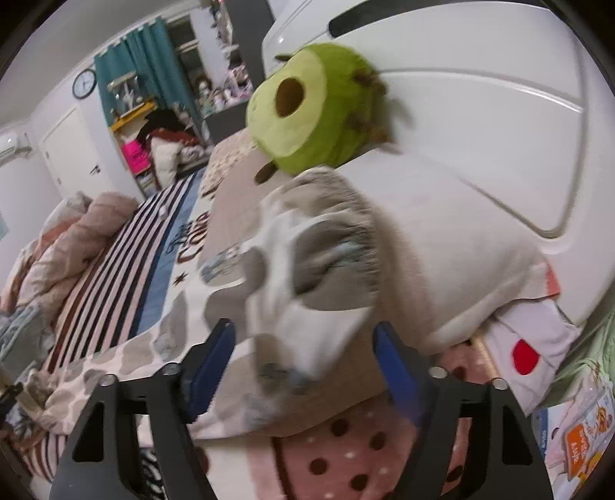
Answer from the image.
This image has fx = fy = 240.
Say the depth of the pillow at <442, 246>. 17 centimetres.
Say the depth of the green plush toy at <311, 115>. 35 centimetres.
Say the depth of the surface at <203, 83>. 205 centimetres.
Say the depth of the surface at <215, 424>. 16 centimetres.
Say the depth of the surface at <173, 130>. 164 centimetres.
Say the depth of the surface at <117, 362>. 31 centimetres.
